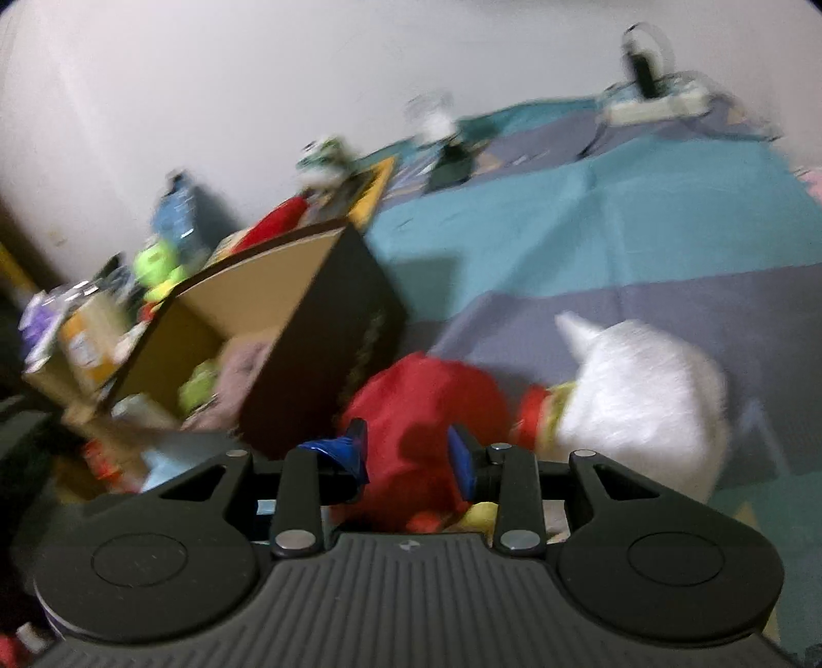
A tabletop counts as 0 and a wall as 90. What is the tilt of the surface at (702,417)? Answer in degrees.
36
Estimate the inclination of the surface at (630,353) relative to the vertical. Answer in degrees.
70
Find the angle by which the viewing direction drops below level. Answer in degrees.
40
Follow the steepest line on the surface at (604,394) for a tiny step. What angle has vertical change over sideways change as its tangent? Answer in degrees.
21
